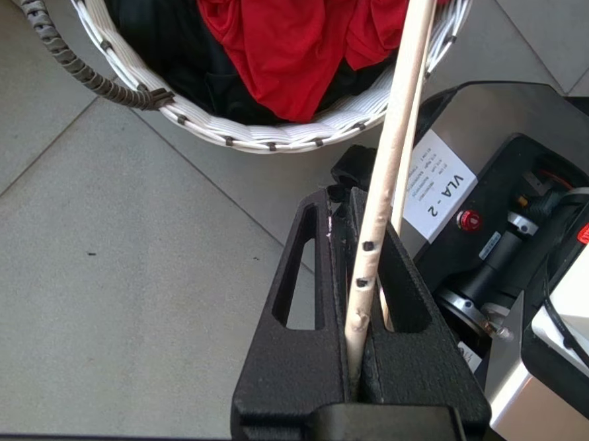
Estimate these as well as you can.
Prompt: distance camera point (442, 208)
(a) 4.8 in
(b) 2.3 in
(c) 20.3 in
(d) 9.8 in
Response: c

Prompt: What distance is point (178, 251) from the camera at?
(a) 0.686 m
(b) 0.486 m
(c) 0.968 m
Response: a

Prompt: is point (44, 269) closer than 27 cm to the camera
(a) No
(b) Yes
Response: a

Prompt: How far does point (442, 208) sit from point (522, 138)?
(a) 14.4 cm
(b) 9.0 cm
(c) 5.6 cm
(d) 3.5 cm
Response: a

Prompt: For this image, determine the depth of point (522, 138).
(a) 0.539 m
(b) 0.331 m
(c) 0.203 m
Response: a

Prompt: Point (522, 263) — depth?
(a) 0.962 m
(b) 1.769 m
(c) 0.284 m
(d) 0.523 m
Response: d

